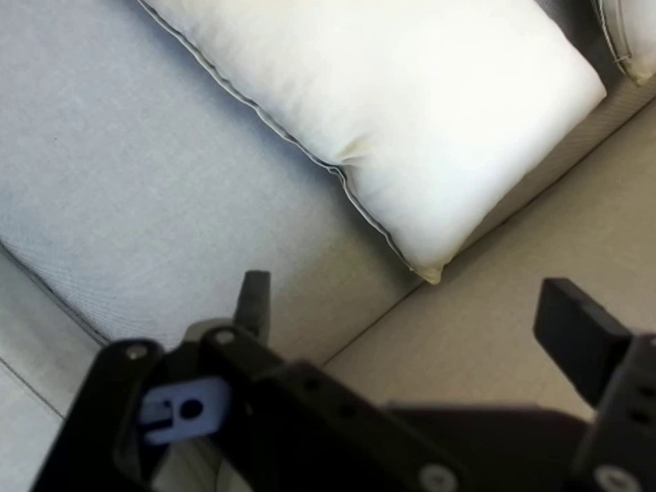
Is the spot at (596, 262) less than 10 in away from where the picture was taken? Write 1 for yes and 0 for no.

0

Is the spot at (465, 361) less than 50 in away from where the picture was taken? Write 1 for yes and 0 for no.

1

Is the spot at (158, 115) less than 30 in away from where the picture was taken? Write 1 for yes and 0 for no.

1

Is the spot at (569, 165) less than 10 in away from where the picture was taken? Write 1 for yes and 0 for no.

0

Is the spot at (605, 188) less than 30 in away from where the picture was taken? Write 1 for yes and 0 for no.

1

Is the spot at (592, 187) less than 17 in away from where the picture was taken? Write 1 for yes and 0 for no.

0

